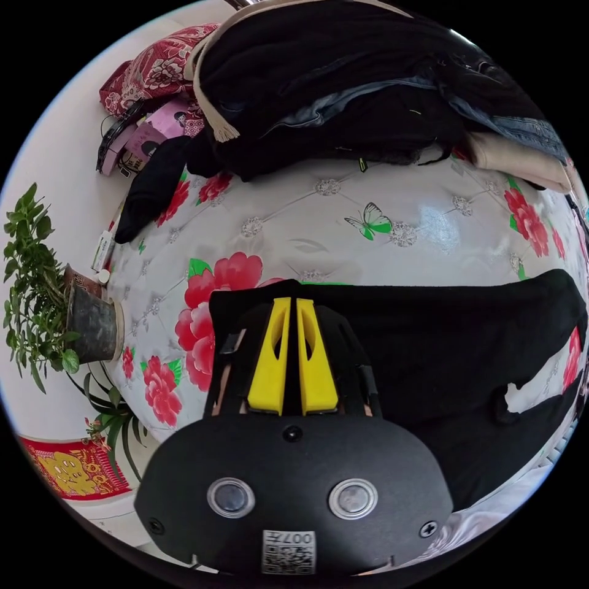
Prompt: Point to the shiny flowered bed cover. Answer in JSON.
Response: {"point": [319, 208]}

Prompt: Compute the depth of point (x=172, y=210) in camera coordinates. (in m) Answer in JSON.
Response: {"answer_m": 0.371}

